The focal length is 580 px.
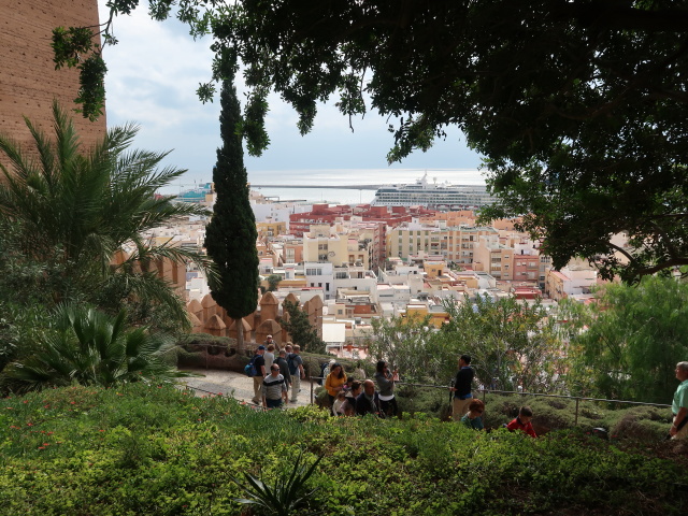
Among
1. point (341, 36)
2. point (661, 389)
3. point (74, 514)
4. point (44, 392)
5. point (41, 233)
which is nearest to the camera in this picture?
point (74, 514)

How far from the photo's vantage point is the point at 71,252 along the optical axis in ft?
28.5

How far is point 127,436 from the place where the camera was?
3.96m

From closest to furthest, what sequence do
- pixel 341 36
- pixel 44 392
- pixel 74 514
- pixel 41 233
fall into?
pixel 74 514, pixel 341 36, pixel 44 392, pixel 41 233

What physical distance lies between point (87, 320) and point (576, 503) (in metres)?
5.45

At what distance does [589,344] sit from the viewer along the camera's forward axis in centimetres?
1421

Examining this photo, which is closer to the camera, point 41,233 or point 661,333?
point 41,233

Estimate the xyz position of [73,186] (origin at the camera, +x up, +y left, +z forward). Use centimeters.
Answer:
(101, 380, 820)

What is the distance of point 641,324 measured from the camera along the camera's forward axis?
43.3 feet

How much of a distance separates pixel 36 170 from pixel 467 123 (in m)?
7.11

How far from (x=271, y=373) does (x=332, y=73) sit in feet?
12.6

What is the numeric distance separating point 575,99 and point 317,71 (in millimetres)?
2149

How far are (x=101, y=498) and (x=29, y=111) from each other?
966 cm

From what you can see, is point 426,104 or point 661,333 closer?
point 426,104

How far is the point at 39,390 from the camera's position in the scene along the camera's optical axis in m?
6.21

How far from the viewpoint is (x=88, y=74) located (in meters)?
4.75

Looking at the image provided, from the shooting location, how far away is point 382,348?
14641 millimetres

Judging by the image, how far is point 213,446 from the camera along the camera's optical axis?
3.90 m

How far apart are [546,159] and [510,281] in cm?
7562

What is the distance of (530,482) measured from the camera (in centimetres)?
342

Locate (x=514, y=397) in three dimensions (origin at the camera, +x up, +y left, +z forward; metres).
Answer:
(-1.90, -2.33, 7.98)

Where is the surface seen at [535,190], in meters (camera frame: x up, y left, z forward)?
(0.79, -2.27, 6.89)

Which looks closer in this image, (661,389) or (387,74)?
(387,74)
